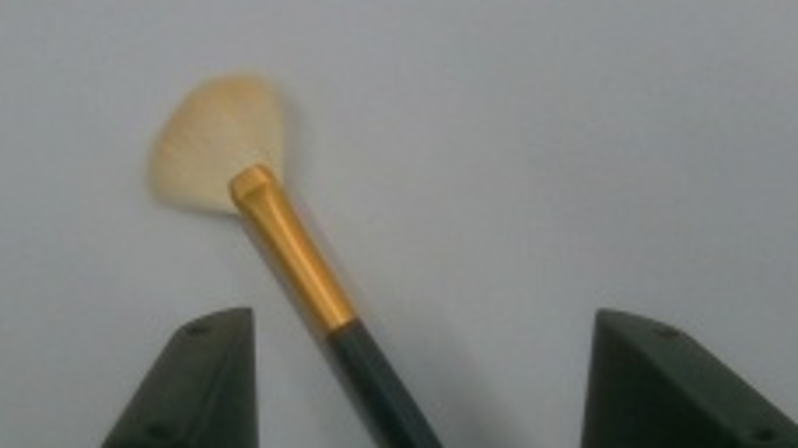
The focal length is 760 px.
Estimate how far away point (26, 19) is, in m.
0.16
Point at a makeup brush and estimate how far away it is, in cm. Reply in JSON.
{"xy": [215, 148], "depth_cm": 14.7}
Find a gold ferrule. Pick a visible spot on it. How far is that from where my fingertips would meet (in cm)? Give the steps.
Where the fingertips would meet: at (412, 359), depth: about 11.2 cm
Gold ferrule: at (257, 197), depth: about 14.4 cm
Forward = object depth - fingertip depth = 14.4 - 11.2 = 3.2 cm
Right of the fingertips: about -2.7 cm
Down from the fingertips: about -2.9 cm
Distance = sqrt(forward^2 + right^2 + down^2) = sqrt(3.2^2 + (-2.7)^2 + (-2.9)^2) = 5.1 cm
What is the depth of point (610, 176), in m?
0.15
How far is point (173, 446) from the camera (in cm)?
7.1
